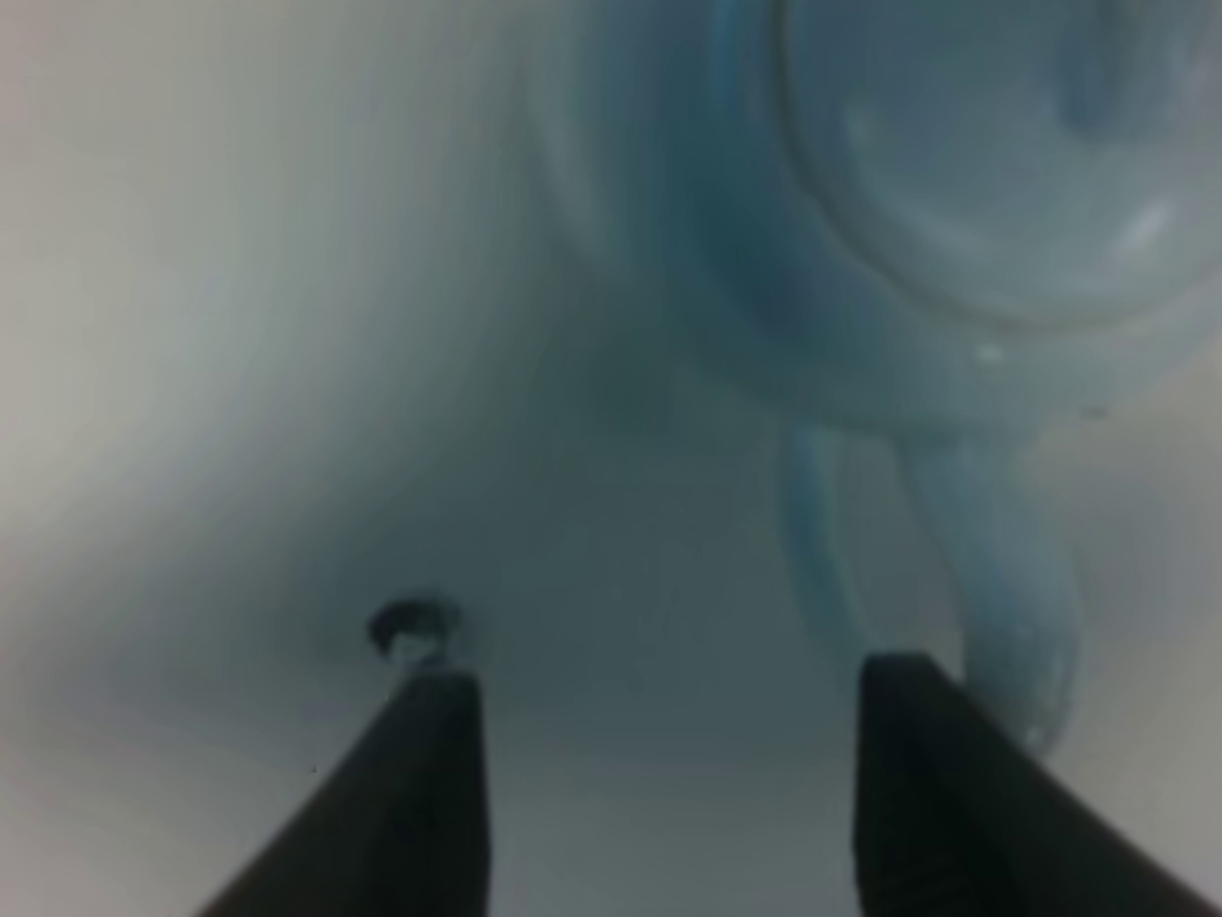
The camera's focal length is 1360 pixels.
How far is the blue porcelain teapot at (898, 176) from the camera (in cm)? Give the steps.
Physical size ~ 10.4 cm
Opposite edges: (544, 7), (1217, 329)
Apparent size = sqrt((1217 - 544)**2 + (329 - 7)**2) = 746 px
Depth = focal length * physical size / apparent size = 1360 * 10.4 / 746 = 19.0 cm
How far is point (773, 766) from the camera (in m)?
0.185
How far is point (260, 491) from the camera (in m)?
0.164
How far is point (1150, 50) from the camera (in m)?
0.181
